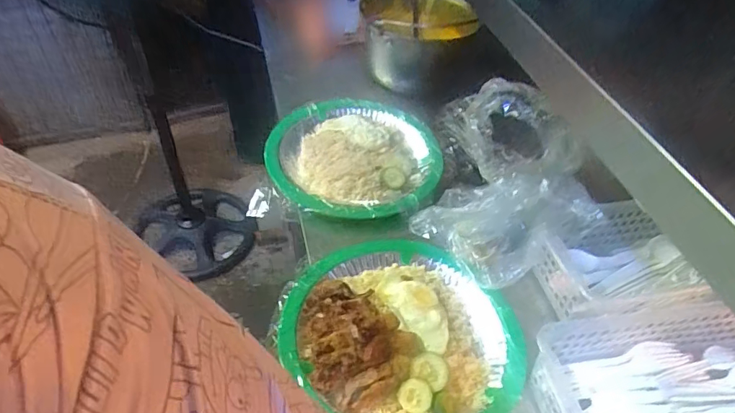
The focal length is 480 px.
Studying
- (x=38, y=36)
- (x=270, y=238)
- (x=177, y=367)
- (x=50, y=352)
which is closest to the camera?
(x=50, y=352)

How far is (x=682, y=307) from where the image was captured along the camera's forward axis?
0.492m

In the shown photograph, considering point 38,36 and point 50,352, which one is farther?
point 38,36

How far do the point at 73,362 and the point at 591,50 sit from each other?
24.11 inches

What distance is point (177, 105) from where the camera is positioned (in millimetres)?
1938

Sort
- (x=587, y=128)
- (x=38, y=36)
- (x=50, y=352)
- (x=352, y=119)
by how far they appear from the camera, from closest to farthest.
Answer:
(x=50, y=352) → (x=587, y=128) → (x=352, y=119) → (x=38, y=36)

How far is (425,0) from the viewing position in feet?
3.163

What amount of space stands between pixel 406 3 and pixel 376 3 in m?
0.083

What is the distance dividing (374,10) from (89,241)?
1.037 meters

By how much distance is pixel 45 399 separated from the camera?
0.130m

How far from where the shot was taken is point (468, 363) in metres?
0.501

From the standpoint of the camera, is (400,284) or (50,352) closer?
(50,352)

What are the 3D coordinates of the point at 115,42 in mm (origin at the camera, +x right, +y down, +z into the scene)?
(-888, -575, 1711)

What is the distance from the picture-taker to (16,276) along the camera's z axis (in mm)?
130

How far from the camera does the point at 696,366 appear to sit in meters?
0.496

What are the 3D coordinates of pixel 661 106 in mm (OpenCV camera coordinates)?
(376, -127, 629)

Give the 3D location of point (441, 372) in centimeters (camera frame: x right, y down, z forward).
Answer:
(7.5, 16.7, 48.2)

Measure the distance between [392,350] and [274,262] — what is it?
111.9 centimetres

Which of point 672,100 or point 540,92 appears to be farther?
point 540,92

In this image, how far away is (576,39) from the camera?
0.568 meters

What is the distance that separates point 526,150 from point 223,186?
53.76 inches

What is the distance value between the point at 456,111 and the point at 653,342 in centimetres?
42.4

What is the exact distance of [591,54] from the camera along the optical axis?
1.925ft
